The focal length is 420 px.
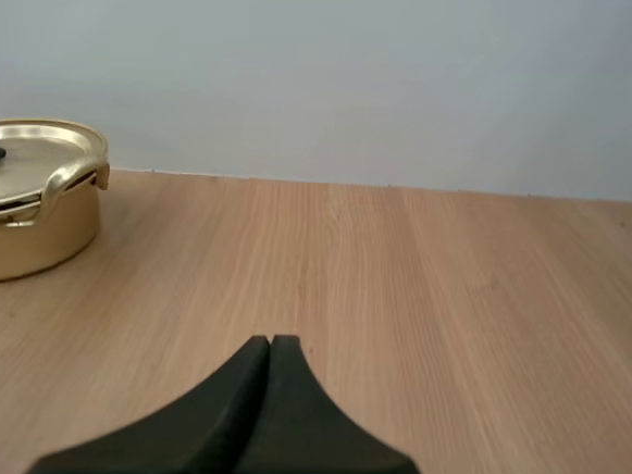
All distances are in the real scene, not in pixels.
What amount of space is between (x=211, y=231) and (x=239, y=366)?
317 mm

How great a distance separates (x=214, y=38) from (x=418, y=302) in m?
0.31

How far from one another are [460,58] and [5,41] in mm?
449

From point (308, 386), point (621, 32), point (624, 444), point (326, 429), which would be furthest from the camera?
point (621, 32)

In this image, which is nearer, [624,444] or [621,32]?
[624,444]

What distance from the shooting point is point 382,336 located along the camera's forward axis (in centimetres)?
29.8

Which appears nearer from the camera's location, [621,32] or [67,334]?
[67,334]

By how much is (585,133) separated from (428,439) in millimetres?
392

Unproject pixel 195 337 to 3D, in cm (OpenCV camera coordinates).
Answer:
(-8.2, 6.9, 28.8)

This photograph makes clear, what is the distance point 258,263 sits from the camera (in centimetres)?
36.0

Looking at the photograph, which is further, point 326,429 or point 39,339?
point 39,339

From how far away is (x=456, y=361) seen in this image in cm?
28.2

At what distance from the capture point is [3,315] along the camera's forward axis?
0.970 feet

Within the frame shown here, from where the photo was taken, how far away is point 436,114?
17.56 inches

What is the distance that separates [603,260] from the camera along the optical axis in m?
0.39

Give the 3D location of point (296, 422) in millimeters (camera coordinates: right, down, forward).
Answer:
(-3, 30, 69)

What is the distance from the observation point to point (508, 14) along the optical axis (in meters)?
0.39

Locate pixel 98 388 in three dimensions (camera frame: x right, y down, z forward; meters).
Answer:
(-0.130, 0.091, 0.251)

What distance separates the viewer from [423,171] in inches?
18.97

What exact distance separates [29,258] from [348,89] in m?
0.32

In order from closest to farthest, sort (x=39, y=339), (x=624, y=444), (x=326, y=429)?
(x=326, y=429) < (x=624, y=444) < (x=39, y=339)

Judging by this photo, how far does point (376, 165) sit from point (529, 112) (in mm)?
169

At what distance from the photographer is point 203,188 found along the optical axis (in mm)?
466
